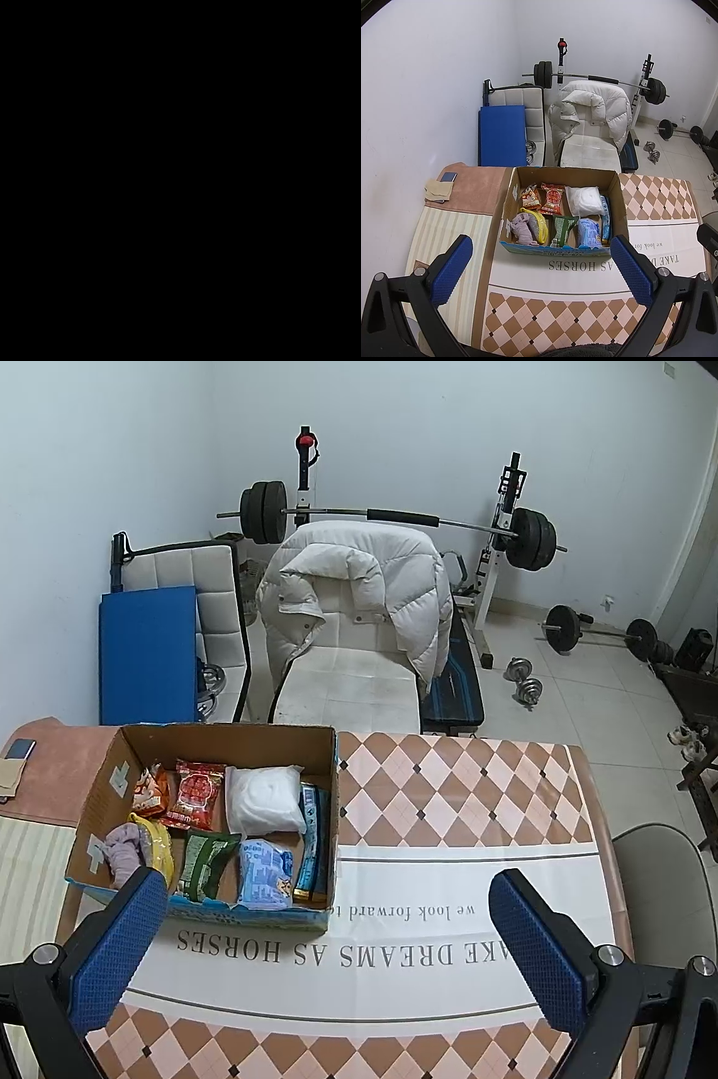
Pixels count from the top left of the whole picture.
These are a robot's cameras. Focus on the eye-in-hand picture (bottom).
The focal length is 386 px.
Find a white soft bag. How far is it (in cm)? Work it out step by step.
Position in the image: (263, 801)
Endpoints: (264, 767), (266, 835)
Span in the image = √((266 - 264)² + (835 - 767)²) = 68 px
Real span ≈ 9.7 cm
Distance from the camera = focal length · real span / span in the image = 386 · 9.7 / 68 = 55.1 cm
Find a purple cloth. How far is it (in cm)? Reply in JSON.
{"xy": [127, 851], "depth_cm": 48.9}
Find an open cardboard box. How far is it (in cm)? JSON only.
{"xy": [102, 791], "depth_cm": 50.7}
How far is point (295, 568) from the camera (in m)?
1.063
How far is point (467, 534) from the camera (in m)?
1.870
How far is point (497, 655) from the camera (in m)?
1.972
